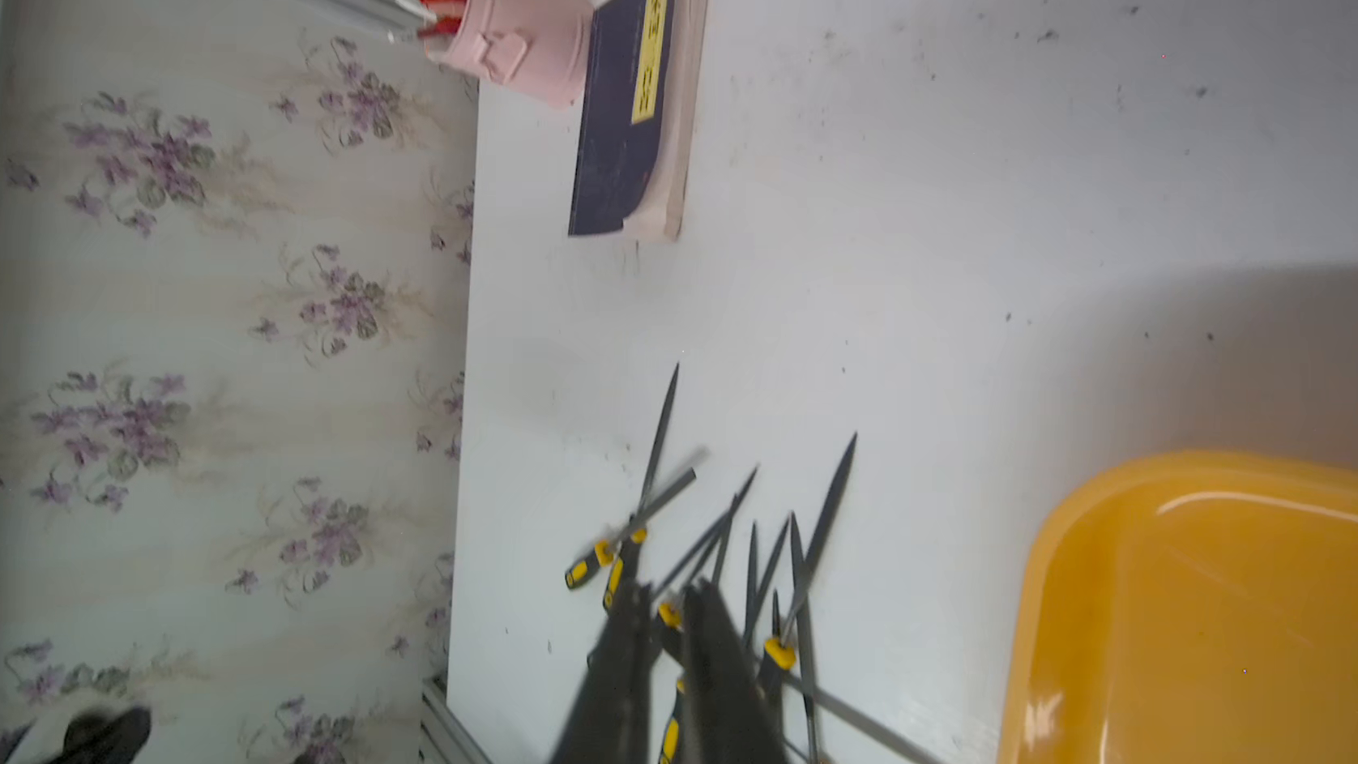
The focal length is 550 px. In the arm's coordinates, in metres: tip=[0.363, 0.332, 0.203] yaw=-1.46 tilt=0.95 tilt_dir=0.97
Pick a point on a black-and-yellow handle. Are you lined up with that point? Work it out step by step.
Black-and-yellow handle: at (599, 556)
Going straight down, the gripper lands at: (999, 465)
Gap right in the picture ≈ -0.257 m
Gap up in the picture ≈ -0.092 m
Picture right, in the arm's axes = (cos(yaw), sin(yaw)) = (cos(-1.46), sin(-1.46)) = (0.111, -0.994)
Picture up, in the arm's axes = (-sin(yaw), cos(yaw)) = (0.994, 0.111)
Move = gap right × picture right + gap up × picture up = -0.257 × (0.111, -0.994) + (-0.092) × (0.994, 0.111) = (-0.120, 0.245) m
New position = tip + move = (0.363, 0.332) + (-0.120, 0.245) = (0.243, 0.577) m
Distance to move = √((-0.120)² + 0.245²) = 0.273 m
Lined up (within 0.02 m)? 0.273 ≥ 0.02, so no
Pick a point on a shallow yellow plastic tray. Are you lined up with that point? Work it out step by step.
Shallow yellow plastic tray: at (1221, 646)
Going straight down, the gripper lands at: (999, 465)
Gap right in the picture ≈ 0.063 m
Gap up in the picture ≈ -0.046 m
Picture right, in the arm's axes = (cos(yaw), sin(yaw)) = (cos(-1.46), sin(-1.46)) = (0.111, -0.994)
Picture up, in the arm's axes = (-sin(yaw), cos(yaw)) = (0.994, 0.111)
Move = gap right × picture right + gap up × picture up = 0.063 × (0.111, -0.994) + (-0.046) × (0.994, 0.111) = (-0.039, -0.068) m
New position = tip + move = (0.363, 0.332) + (-0.039, -0.068) = (0.324, 0.264) m
Distance to move = √((-0.039)² + (-0.068)²) = 0.078 m
Lined up (within 0.02 m)? 0.078 ≥ 0.02, so no
